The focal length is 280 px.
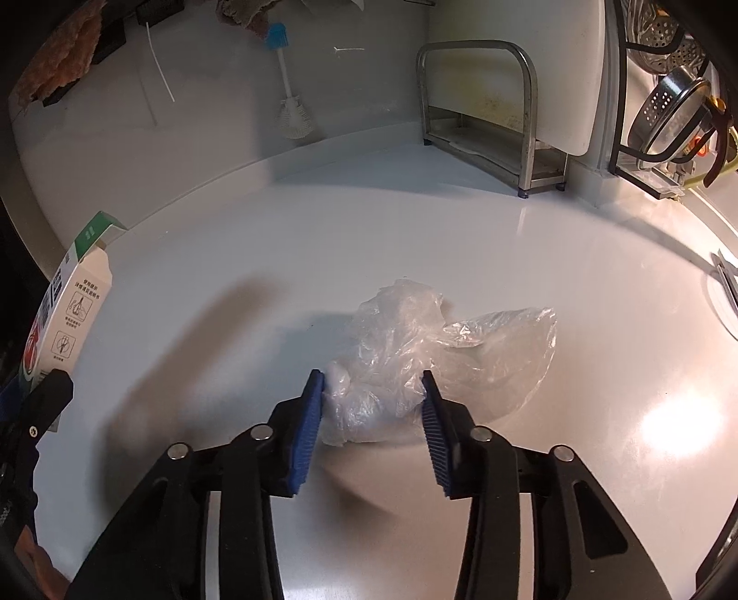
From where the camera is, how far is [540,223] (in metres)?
0.220

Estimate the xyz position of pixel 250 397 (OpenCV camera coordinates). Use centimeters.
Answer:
(-7.1, 4.9, 15.1)

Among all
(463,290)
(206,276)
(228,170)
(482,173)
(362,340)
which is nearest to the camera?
(362,340)

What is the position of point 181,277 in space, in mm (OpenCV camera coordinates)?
(-201, -40, 251)

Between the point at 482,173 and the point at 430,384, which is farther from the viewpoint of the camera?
the point at 482,173

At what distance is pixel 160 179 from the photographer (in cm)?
29.3

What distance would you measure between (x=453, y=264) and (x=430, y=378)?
11.3 cm

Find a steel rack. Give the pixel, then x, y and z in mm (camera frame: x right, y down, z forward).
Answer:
(479,115), at (126, -230, 250)

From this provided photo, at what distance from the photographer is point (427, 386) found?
0.348 feet

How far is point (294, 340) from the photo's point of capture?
0.572 ft

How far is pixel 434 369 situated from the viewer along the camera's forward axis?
0.393ft

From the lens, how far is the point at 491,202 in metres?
0.249

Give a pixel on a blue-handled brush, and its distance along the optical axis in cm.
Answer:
[288, 83], 27.0 cm

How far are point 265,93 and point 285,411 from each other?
1.283 feet

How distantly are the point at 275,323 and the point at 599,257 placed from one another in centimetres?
26.9

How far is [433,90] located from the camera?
30.1 centimetres

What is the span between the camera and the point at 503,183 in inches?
10.78

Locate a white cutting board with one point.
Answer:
(567,73)

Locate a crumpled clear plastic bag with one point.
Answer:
[433,350]

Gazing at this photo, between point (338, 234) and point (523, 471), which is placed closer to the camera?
point (523, 471)

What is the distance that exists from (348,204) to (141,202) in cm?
33.0
